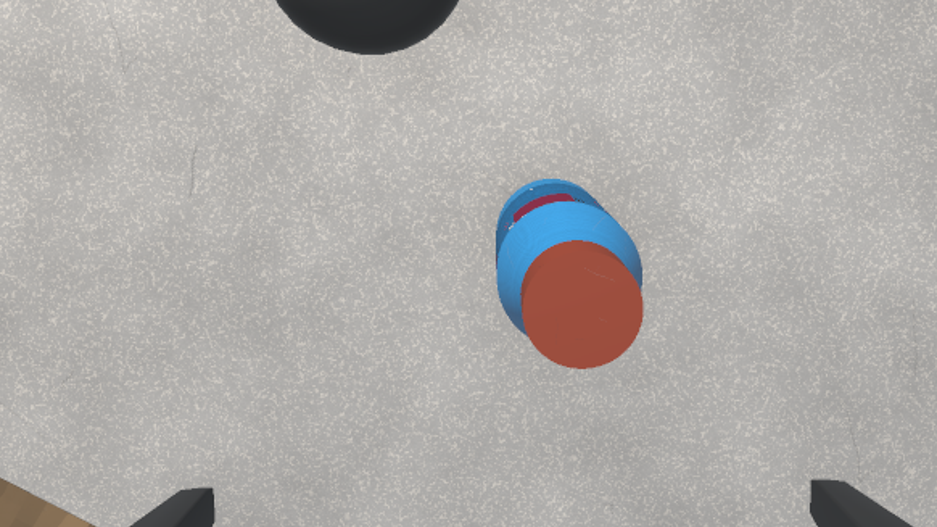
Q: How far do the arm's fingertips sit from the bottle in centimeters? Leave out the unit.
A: 8.6
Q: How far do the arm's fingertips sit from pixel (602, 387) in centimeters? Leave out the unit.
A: 19.8
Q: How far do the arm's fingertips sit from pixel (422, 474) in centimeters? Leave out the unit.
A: 21.1
